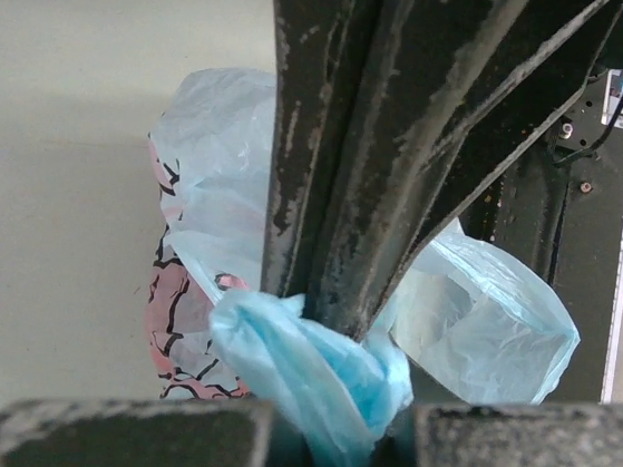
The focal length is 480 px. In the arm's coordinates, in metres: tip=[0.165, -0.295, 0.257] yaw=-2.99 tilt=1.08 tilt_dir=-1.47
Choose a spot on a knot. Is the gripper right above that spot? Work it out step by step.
Knot: pixel (313, 362)
Going straight down, the gripper lands at: (354, 318)
Error right in the picture ≈ -0.012 m
Error up in the picture ≈ -0.012 m
Picture right, in the arm's axes = (cos(yaw), sin(yaw)) = (cos(-2.99), sin(-2.99)) = (-0.989, -0.151)
Picture up, in the arm's axes = (-sin(yaw), cos(yaw)) = (0.151, -0.989)
Move = error right × picture right + error up × picture up = -0.012 × (-0.989, -0.151) + (-0.012) × (0.151, -0.989) = (0.010, 0.014) m
Target = tip + move = (0.165, -0.295) + (0.010, 0.014) = (0.175, -0.281) m
Length of the move = √(0.010² + 0.014²) = 0.017 m
Lined up (within 0.02 m)? 0.017 < 0.02, so yes
